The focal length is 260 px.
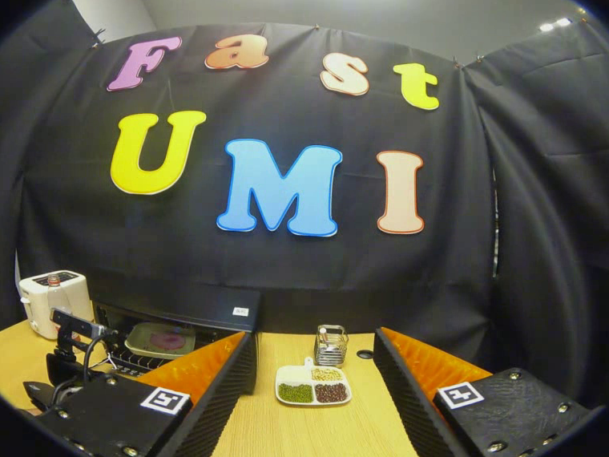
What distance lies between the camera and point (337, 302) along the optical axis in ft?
2.410

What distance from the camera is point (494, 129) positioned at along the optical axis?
0.722m

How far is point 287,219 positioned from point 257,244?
114 mm

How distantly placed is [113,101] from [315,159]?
799 mm

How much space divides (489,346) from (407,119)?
3.258 feet

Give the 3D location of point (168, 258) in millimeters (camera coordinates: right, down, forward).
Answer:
(-398, 100, 674)

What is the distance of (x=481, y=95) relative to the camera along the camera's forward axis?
749mm

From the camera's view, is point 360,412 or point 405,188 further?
point 405,188

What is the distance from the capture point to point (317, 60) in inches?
29.10

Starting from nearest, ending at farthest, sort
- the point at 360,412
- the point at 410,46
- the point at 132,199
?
the point at 360,412 < the point at 132,199 < the point at 410,46

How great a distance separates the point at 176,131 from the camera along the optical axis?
66.9 centimetres

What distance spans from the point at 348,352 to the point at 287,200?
51.5 centimetres

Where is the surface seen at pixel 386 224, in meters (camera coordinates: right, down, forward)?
(0.246, -0.015, 0.740)

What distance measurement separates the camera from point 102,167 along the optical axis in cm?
63.1

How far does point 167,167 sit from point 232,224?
11.34 inches

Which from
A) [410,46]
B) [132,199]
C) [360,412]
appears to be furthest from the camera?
[410,46]

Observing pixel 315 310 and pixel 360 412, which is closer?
pixel 360 412

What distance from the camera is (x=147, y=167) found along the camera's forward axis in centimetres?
65.7

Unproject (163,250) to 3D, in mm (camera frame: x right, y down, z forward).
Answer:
(-416, 73, 672)

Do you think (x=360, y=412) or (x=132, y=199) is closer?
(x=360, y=412)

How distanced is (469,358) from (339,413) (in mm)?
691

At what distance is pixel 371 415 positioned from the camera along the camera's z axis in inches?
14.21

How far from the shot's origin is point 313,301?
0.724m
